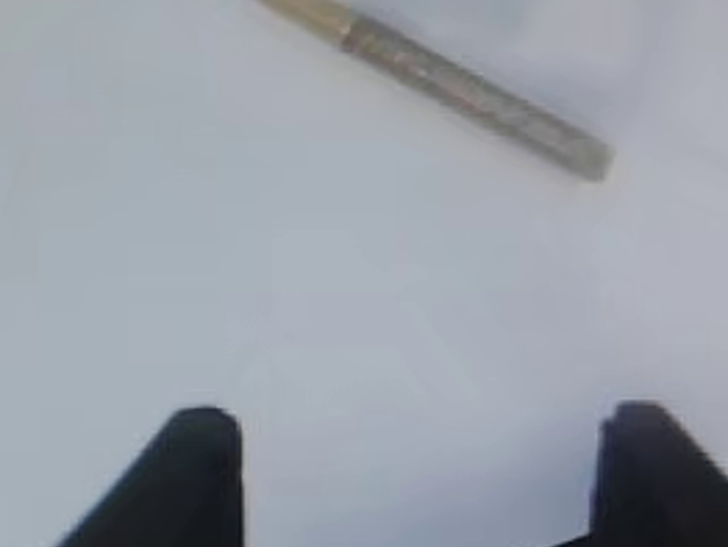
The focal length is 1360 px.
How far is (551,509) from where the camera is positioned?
44.7cm

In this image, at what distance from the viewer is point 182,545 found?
0.312 feet

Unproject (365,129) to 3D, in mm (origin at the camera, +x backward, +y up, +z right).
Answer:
(-443, 47, 0)

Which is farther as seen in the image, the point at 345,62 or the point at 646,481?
the point at 345,62

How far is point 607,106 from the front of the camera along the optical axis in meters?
0.459

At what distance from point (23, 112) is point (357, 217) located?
10.9 centimetres

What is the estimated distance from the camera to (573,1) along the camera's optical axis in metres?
0.460

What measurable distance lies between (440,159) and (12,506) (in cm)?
16.9

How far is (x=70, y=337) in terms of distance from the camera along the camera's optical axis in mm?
421

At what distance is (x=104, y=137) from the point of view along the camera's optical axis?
16.81 inches

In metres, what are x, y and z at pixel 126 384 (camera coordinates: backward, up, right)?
(-0.424, -0.033, -0.072)

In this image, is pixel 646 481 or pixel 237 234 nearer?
pixel 646 481

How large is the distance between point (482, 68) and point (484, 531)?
5.92 inches

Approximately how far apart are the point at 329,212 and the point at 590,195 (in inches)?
3.51

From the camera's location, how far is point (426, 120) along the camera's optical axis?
447 mm

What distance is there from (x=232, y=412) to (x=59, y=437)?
53mm

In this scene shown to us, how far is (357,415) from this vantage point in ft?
1.433

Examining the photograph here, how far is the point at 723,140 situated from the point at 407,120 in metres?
0.112

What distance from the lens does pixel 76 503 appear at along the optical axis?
1.374 ft

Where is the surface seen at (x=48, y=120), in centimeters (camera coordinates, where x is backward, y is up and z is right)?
(-42.4, 4.8, -9.8)
